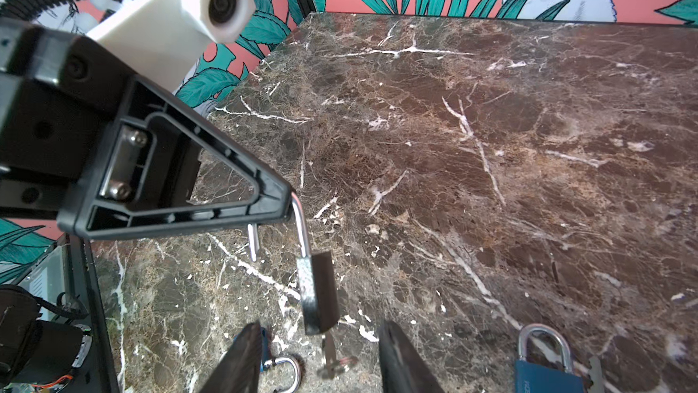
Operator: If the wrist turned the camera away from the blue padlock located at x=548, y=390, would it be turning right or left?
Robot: left
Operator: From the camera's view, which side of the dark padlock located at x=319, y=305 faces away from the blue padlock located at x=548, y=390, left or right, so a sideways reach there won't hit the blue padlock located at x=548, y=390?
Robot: left
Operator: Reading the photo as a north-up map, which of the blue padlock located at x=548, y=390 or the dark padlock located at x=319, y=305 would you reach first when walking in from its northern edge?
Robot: the dark padlock
